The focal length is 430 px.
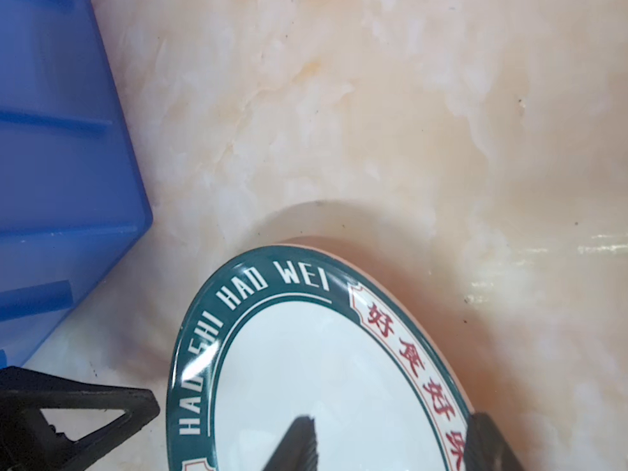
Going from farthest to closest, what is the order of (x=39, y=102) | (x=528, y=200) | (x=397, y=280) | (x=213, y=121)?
(x=39, y=102) → (x=213, y=121) → (x=397, y=280) → (x=528, y=200)

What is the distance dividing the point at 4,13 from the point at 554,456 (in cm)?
34.3

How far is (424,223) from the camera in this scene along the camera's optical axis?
15.5 centimetres

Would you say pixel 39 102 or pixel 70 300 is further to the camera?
pixel 70 300

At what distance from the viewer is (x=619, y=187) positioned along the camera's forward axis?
0.360 ft

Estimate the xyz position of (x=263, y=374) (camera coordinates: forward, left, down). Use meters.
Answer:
(0.216, 0.021, 0.060)

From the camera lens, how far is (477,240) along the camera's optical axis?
141 mm

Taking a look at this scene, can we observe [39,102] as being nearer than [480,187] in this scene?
No

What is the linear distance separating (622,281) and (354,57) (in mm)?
124

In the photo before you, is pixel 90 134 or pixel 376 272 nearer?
pixel 376 272

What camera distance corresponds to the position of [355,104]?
0.565ft

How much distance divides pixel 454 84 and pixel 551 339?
0.282 ft

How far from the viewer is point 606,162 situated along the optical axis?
111 millimetres

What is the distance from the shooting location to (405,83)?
0.510ft

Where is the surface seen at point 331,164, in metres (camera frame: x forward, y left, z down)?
(0.184, -0.009, -0.029)

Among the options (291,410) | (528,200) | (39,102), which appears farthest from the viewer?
(39,102)

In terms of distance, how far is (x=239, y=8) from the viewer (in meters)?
0.218

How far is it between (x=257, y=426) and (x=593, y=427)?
15.2 cm

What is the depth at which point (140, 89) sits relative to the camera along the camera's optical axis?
0.940 ft

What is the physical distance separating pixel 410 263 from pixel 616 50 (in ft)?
0.308

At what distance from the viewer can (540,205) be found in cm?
12.6

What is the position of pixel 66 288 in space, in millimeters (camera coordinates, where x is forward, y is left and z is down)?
(318, 156, 30)

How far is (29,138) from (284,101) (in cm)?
14.3
